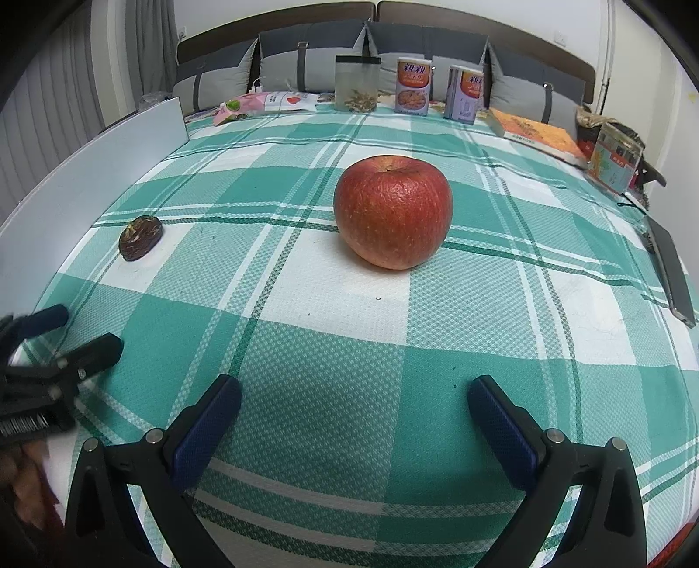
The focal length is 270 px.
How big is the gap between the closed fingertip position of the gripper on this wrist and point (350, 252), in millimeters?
73

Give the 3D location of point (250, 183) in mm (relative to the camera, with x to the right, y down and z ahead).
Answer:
(-97, -111, 225)

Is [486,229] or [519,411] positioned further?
[486,229]

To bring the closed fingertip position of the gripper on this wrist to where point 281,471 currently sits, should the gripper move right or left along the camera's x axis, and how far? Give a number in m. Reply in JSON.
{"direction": "left", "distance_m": 0.029}

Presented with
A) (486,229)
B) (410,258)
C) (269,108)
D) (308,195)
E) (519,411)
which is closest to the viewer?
(519,411)

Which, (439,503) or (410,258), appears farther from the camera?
(410,258)

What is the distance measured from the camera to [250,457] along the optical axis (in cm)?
8.9

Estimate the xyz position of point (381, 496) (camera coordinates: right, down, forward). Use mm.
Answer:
(10, 73, 81)

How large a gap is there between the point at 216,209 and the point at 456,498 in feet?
0.825

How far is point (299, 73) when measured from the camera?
91.0 cm

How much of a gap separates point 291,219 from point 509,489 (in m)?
0.205

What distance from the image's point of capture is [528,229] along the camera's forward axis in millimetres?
185

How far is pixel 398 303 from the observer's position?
0.138 metres

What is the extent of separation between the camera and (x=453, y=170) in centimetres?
24.5

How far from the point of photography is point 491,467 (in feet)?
0.278

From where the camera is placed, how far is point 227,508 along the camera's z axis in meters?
0.074

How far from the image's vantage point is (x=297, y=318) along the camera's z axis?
0.430 feet

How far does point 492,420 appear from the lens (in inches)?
3.25

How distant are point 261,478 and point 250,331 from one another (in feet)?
0.230

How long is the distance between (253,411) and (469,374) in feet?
0.318

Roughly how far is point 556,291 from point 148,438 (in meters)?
0.224

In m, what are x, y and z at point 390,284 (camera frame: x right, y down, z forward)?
(0.020, -0.009, 0.146)

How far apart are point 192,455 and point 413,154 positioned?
0.317m

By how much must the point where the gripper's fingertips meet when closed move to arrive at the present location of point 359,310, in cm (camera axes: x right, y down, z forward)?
(0.2, -3.1, 0.6)

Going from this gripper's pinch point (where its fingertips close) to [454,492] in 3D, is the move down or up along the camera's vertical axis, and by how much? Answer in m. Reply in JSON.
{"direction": "down", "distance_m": 0.038}

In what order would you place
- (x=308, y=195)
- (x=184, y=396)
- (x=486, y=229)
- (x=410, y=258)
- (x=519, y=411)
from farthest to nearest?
(x=308, y=195) > (x=486, y=229) > (x=410, y=258) > (x=184, y=396) > (x=519, y=411)
